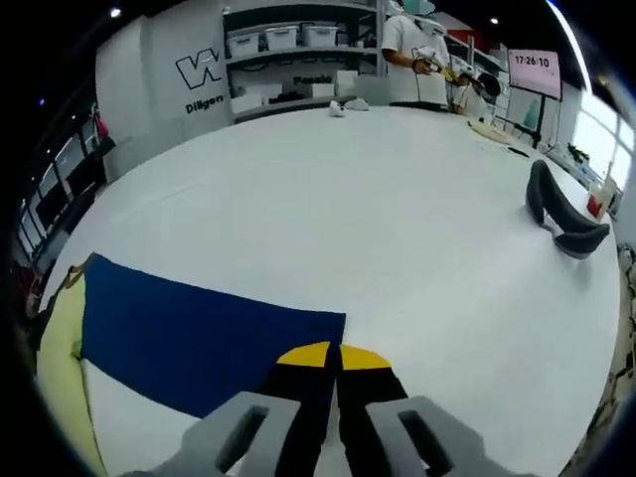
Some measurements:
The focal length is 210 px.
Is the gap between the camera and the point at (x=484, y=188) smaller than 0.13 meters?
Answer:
No
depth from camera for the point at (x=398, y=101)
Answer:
0.925 meters
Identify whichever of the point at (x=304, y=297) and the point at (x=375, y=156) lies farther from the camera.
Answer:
The point at (x=375, y=156)
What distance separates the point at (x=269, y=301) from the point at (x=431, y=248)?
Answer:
0.147 meters
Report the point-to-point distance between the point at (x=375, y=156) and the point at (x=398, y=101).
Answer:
0.948 meters
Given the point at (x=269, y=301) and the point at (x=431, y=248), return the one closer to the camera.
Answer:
The point at (x=269, y=301)
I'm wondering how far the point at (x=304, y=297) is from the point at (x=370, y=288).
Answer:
0.049 meters
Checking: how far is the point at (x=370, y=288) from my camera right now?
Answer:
0.154 meters
